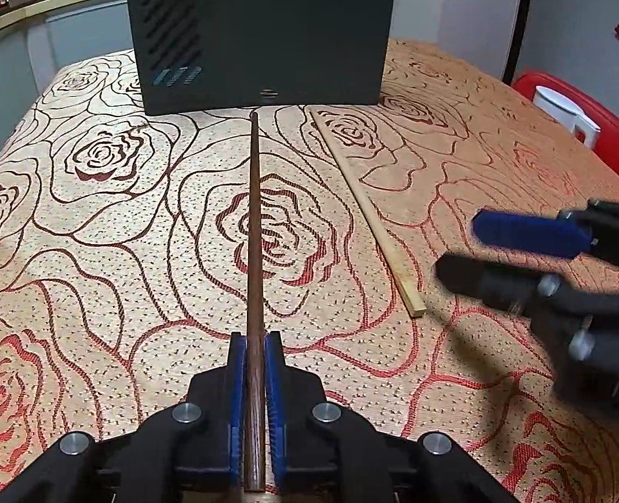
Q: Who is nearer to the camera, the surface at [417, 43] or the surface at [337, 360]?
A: the surface at [337, 360]
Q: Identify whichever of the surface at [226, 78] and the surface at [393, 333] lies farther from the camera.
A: the surface at [226, 78]
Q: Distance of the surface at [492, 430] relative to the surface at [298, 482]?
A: 9.3 cm
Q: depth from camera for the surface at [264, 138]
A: 24.0 cm
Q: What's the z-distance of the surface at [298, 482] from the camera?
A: 6.5 cm
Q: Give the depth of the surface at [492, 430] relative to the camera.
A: 11.5 cm
